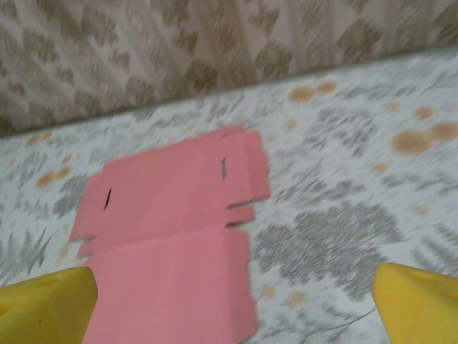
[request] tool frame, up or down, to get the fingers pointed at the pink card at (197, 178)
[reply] Down.
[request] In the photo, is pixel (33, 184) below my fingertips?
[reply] No.
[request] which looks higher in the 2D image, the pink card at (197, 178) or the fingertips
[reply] The pink card at (197, 178).
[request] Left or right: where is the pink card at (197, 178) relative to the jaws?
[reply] Left.
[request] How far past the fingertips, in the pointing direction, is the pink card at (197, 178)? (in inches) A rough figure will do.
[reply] 12 in.
